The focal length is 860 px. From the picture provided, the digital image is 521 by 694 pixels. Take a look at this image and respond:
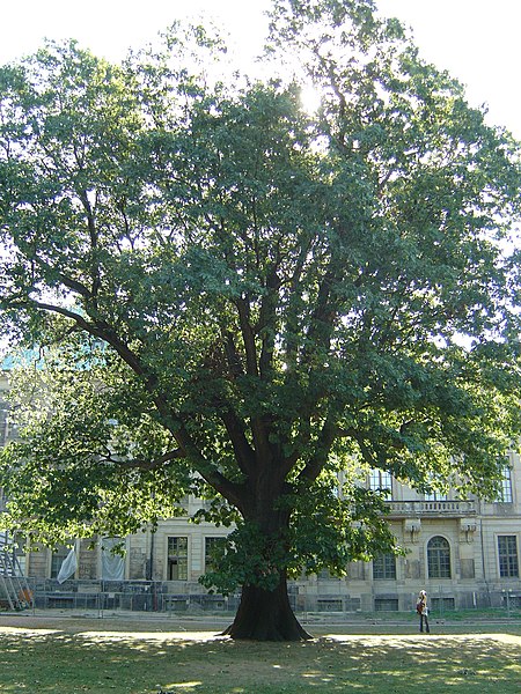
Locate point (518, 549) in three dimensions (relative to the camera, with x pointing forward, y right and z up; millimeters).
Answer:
(50562, 15171, -11966)

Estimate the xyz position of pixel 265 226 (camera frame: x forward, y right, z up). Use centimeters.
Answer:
(2084, 13, 294)

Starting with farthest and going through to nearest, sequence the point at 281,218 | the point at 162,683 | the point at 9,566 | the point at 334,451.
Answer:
the point at 9,566 > the point at 334,451 > the point at 281,218 > the point at 162,683

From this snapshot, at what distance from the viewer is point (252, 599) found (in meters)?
23.3

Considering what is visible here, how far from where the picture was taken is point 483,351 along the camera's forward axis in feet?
68.1

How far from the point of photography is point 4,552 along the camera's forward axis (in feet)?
118

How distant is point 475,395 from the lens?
22.1 m

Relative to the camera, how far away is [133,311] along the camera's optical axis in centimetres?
2059

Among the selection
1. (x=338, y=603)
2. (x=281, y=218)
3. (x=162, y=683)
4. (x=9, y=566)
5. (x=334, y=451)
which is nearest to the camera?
(x=162, y=683)

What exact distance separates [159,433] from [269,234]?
27.5 feet

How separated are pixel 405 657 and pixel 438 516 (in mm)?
30848

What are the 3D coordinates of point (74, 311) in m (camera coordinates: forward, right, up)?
(26.06, -5.64, 1.07)

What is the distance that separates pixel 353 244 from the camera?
19.8m

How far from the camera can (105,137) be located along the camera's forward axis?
2138cm

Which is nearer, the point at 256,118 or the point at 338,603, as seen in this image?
the point at 256,118

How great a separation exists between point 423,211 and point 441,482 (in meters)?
9.29

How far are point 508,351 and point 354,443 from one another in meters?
6.59

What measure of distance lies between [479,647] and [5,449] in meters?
14.4

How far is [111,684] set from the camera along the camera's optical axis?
14117 millimetres

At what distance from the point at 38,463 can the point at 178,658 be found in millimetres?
8430

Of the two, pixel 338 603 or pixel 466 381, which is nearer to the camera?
pixel 466 381

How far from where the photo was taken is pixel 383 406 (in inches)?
820

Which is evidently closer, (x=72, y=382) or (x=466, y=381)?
(x=466, y=381)
